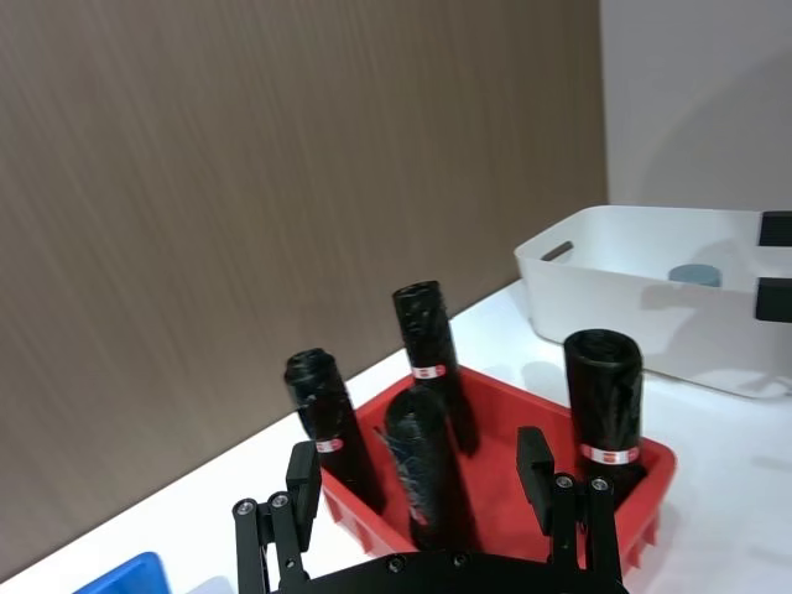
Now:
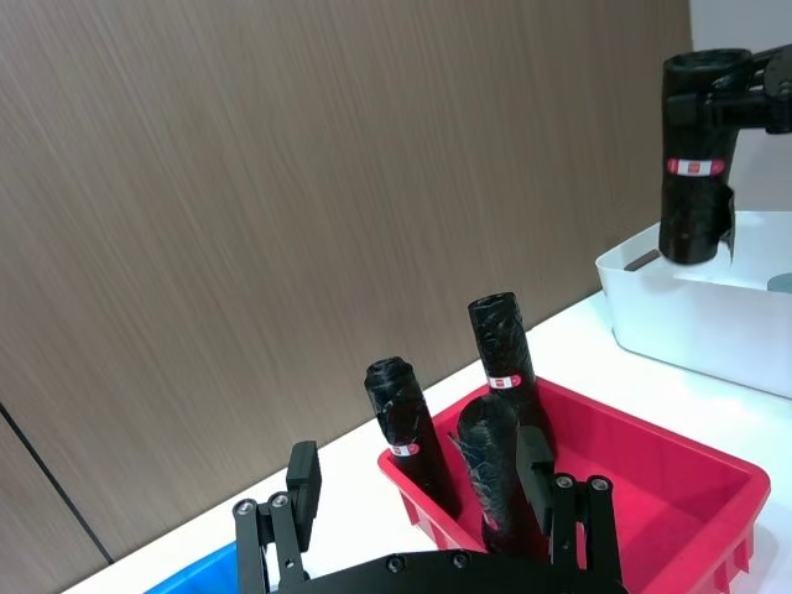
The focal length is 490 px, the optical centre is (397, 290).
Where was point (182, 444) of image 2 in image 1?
[73, 451]
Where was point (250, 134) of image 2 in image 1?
[153, 103]
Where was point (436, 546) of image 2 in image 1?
[361, 544]
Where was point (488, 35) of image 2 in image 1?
[413, 17]
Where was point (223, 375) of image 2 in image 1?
[122, 371]
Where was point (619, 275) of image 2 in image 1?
[537, 264]
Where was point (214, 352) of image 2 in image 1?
[112, 346]
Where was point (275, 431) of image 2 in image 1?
[183, 430]
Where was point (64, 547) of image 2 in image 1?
out of view
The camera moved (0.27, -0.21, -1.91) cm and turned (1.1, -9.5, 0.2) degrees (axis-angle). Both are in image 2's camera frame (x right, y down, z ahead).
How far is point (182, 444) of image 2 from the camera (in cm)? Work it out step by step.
Match in image 1: (73, 451)
Lens distortion: small
With the camera's turn undone = (73, 451) rotated by (-1.1, 9.5, -0.2) degrees = (178, 448)
Disparity in x = 178 - 182 = -4 px, too small to triangulate
Depth by eye ≈ 52.4 cm
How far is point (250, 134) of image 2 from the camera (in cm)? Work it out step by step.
Match in image 1: (153, 103)
Lens distortion: small
With the camera's turn undone = (153, 103) rotated by (-1.1, 9.5, -0.2) degrees = (248, 126)
Disparity in y = 126 - 134 = -8 px, too small to triangulate
Depth by eye ≈ 49.7 cm
